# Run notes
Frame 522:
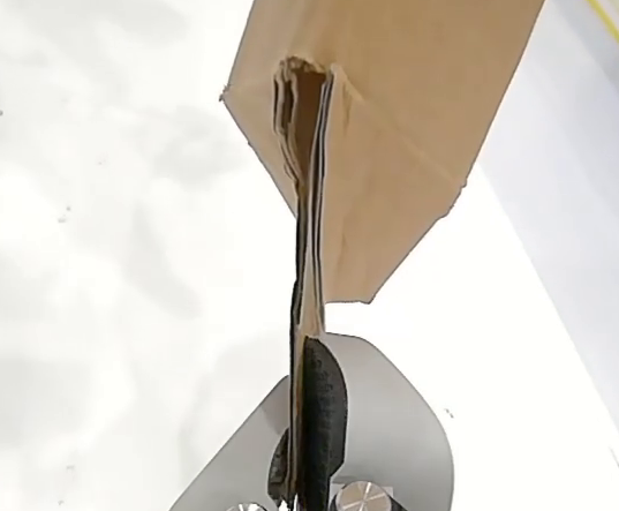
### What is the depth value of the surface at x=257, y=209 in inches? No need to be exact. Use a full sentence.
The distance between the lens and the surface at x=257, y=209 is 15 inches.

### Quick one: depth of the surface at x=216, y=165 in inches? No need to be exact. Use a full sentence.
The distance between the lens and the surface at x=216, y=165 is 16 inches.

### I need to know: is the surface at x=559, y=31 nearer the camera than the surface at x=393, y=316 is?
No.

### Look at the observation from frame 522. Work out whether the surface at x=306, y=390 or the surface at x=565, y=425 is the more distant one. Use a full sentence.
Looking at the surface at x=306, y=390 and the surface at x=565, y=425, the one further back is the surface at x=565, y=425.

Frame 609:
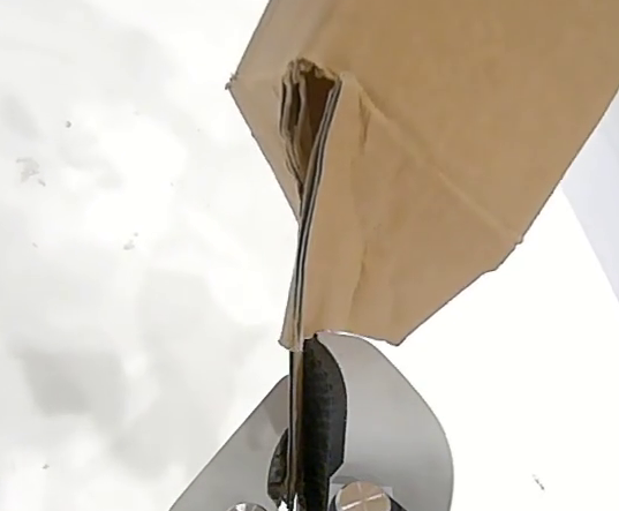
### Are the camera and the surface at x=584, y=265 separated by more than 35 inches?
No.

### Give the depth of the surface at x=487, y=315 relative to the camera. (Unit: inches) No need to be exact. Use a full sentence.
Relative to the camera, the surface at x=487, y=315 sits at a depth of 14 inches.

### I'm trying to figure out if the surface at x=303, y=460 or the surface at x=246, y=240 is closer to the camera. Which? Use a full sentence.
Looking at the surface at x=303, y=460 and the surface at x=246, y=240, the camera sits closer to the surface at x=303, y=460.

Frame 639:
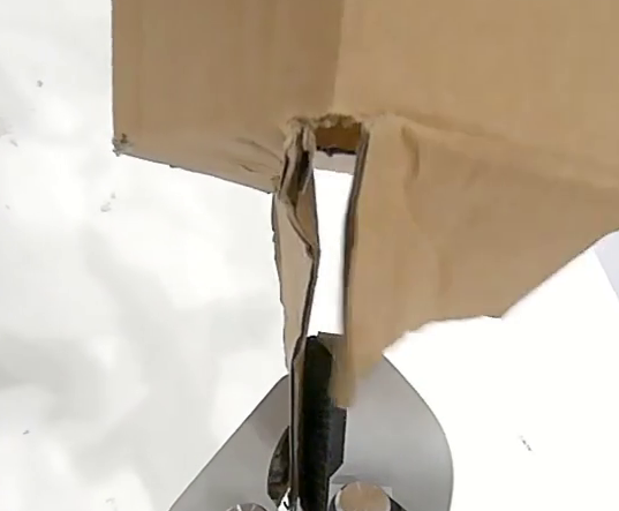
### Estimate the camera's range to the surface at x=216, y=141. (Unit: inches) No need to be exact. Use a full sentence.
Seen from the camera, the surface at x=216, y=141 lies at a depth of 4 inches.

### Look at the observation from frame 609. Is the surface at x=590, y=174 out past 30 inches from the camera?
Yes.

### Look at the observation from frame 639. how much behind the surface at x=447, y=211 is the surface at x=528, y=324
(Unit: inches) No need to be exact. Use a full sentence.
The range offset of the surface at x=528, y=324 beyond the surface at x=447, y=211 is 11 inches.

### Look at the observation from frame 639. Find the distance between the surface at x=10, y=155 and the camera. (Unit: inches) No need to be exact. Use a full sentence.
Along the camera's viewing axis, the surface at x=10, y=155 is 11 inches out.

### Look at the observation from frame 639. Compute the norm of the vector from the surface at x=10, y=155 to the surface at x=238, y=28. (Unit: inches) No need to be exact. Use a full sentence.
A string stretched from the surface at x=10, y=155 to the surface at x=238, y=28 would measure 9 inches.

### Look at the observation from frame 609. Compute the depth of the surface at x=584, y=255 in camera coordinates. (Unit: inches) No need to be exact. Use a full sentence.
The scene depth at the surface at x=584, y=255 is 17 inches.

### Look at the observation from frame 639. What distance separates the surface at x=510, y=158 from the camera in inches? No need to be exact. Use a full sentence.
The scene depth at the surface at x=510, y=158 is 3 inches.

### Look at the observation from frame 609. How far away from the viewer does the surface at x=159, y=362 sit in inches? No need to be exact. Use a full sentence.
The surface at x=159, y=362 is at a depth of 10 inches.

